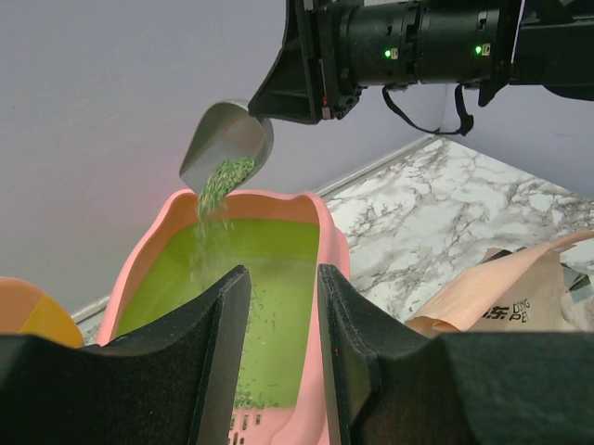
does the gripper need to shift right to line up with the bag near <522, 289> yep
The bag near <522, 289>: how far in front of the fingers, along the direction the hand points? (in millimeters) 44 mm from the fingertips.
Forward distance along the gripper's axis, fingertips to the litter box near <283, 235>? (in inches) The litter box near <283, 235> is 10.9 in ahead.
